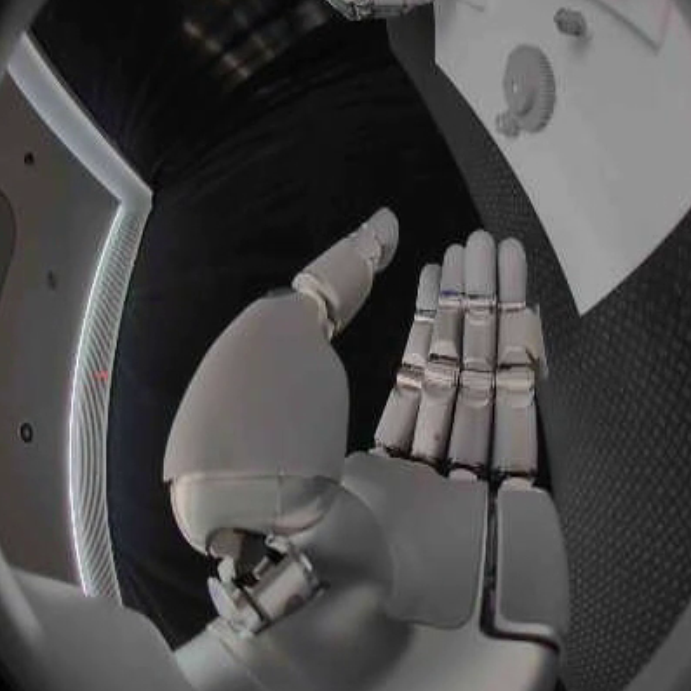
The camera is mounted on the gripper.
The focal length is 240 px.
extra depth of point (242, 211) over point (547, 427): 78.5cm
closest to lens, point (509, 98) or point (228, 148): Point (509, 98)
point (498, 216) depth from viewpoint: 25.7cm
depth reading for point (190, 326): 92.8cm
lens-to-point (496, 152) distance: 21.2cm
